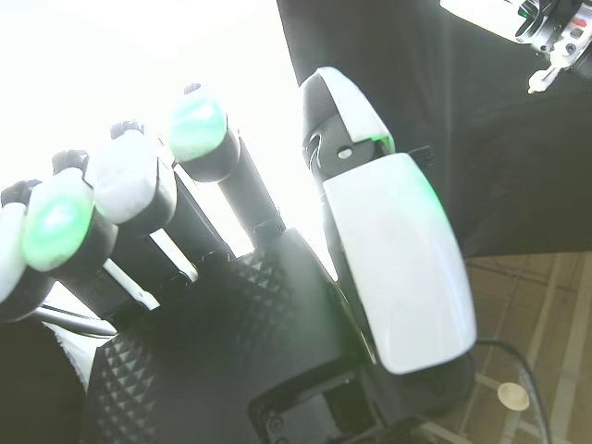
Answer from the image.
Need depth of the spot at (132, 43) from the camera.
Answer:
36.3 cm
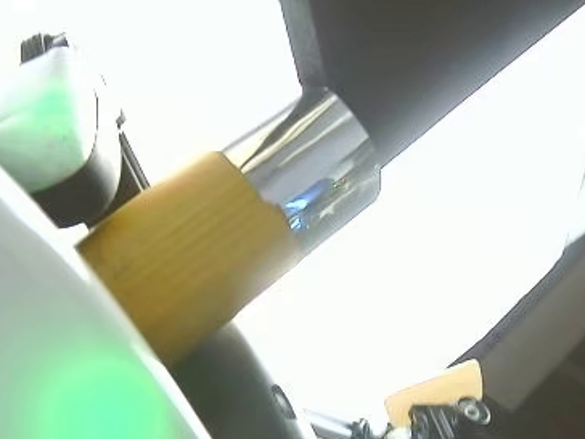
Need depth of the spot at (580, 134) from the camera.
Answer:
60.3 cm
